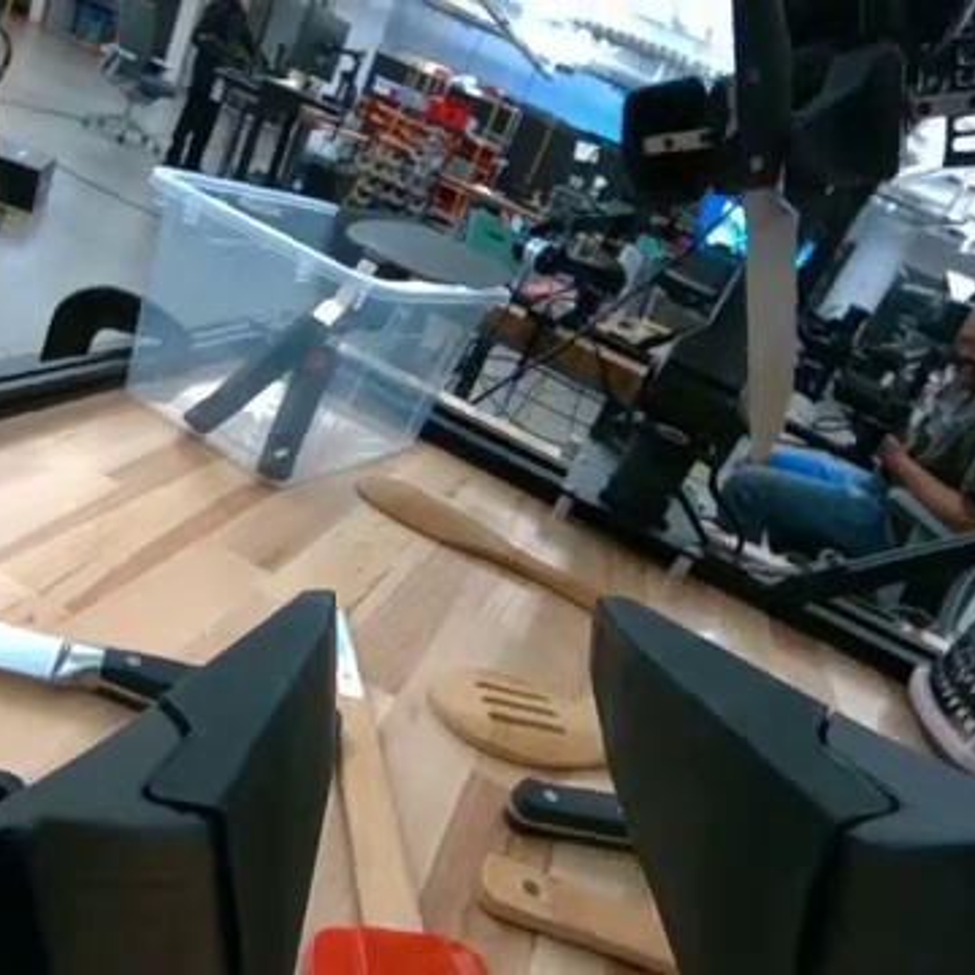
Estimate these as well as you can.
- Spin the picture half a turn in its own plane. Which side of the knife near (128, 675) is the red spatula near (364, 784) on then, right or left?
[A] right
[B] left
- B
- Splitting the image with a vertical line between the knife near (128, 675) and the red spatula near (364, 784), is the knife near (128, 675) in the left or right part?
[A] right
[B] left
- B
